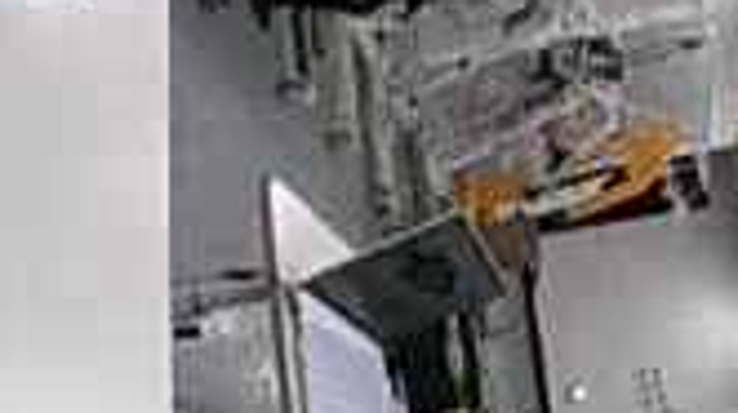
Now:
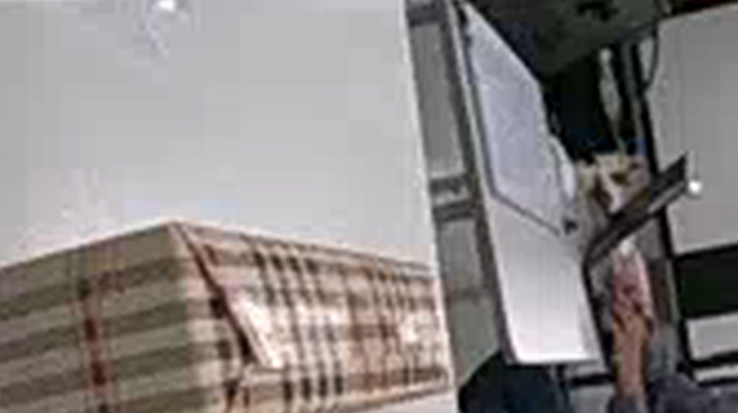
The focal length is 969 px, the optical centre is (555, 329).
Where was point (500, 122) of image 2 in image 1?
[326, 408]
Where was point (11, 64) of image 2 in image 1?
out of view
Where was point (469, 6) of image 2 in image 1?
[302, 292]
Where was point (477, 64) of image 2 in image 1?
[307, 351]
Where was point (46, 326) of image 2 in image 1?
out of view
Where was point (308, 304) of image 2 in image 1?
out of view
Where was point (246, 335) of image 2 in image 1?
out of view
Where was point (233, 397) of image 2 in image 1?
out of view
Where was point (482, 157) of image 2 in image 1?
out of view
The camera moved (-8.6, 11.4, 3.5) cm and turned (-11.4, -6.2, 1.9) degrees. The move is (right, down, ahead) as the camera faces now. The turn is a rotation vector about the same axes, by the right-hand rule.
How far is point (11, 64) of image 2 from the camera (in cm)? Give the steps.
Same point in image 1: out of view, so can't triangulate
Estimated depth: about 25.3 cm
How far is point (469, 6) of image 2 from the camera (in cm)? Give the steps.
Same point in image 1: (302, 292)
Lens distortion: small
With the camera's turn undone = (302, 292) rotated by (11.4, 6.2, -1.9) degrees = (402, 105)
Shift in y = 105 - 6 = 99 px
Pixels from centre = 105 - 329 = -224 px
Depth = (focal length * move down - pixels from centre * move ahead) / shift = (969 * 11.4 - (-224) * 3.5) / 99 = (11046.6 - (-784)) / 99 = 11830.6 / 99 = 119.5 cm
